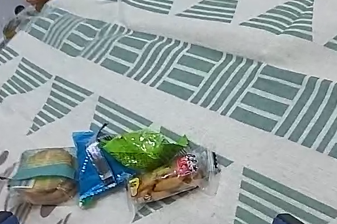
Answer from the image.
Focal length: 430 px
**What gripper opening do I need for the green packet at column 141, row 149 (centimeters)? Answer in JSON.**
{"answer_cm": 3}

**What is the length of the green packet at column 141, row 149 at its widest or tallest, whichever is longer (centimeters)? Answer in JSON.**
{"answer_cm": 6}

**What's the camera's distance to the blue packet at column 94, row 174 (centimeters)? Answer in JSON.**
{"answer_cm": 31}

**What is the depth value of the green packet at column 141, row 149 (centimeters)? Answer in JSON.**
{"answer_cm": 28}

